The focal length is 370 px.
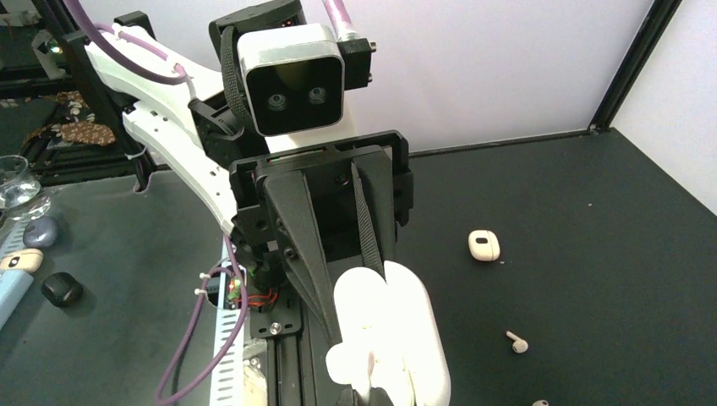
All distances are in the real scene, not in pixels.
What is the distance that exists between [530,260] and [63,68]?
1.266m

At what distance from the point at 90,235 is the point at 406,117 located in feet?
2.044

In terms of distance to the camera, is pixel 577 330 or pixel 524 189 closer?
pixel 577 330

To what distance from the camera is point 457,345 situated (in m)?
0.487

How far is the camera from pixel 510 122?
816mm

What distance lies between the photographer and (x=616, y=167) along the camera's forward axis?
72.7 centimetres

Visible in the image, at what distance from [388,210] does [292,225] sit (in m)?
0.048

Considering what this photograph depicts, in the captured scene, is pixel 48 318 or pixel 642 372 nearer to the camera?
pixel 642 372

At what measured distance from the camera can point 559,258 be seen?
1.900 feet

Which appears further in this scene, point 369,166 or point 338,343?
point 369,166

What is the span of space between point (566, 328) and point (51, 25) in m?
0.847

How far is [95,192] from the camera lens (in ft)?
2.314

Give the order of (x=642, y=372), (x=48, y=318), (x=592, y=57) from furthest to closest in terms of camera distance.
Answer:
(x=592, y=57)
(x=48, y=318)
(x=642, y=372)

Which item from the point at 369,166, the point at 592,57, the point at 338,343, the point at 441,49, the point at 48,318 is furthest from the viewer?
the point at 592,57

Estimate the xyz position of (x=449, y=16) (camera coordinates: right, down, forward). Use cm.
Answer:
(16.4, -32.5, 63.0)

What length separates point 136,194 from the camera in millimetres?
698

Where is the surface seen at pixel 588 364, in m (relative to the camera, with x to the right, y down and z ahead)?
(0.301, 0.206, 0.466)

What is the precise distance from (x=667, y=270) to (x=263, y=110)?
0.671 meters

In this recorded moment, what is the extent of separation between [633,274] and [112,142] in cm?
103.1

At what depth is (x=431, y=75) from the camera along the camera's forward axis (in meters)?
0.701

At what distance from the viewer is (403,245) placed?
0.605 meters

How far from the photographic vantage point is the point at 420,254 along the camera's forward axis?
59.1 cm

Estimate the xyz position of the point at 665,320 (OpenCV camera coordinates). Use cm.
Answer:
(43.3, 16.1, 50.4)
